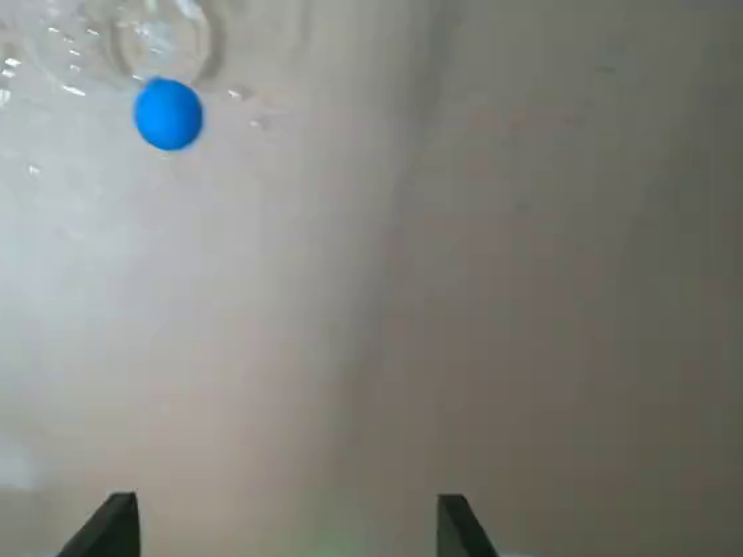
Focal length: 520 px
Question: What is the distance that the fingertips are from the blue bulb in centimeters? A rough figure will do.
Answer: 19 cm

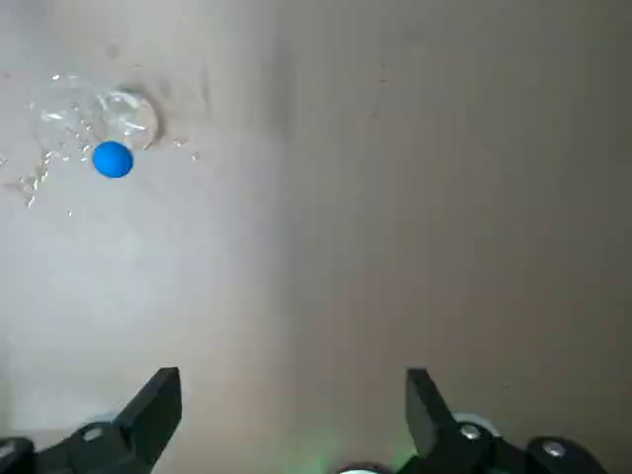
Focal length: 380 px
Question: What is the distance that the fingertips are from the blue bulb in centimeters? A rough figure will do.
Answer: 29 cm

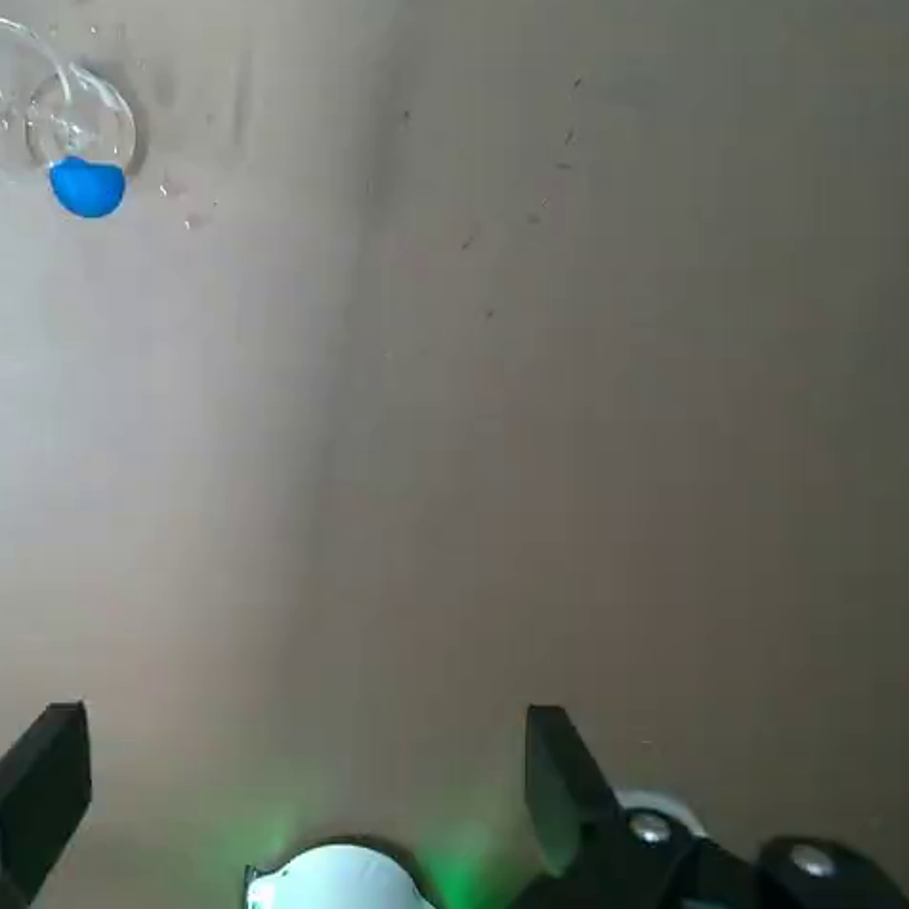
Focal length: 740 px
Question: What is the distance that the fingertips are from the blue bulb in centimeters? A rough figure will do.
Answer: 30 cm

